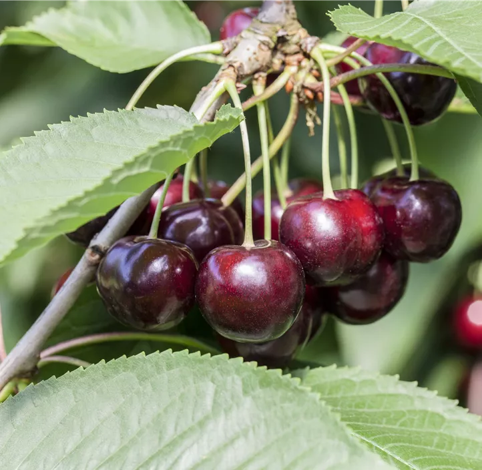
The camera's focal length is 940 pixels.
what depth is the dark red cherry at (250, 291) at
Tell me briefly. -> Measured from the camera, the dark red cherry at (250, 291) is 20.9 centimetres away.
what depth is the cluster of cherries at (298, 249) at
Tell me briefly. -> Measured from the camera, the cluster of cherries at (298, 249) is 22.2 centimetres away.
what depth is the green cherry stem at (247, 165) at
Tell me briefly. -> Measured from the camera, the green cherry stem at (247, 165) is 22.1 centimetres away.
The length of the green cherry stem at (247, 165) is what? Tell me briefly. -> At its longest, the green cherry stem at (247, 165) measures roughly 3.9 centimetres.
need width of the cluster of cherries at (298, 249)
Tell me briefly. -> The breadth of the cluster of cherries at (298, 249) is about 8.5 centimetres.
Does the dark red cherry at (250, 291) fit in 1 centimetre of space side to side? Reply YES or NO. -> NO
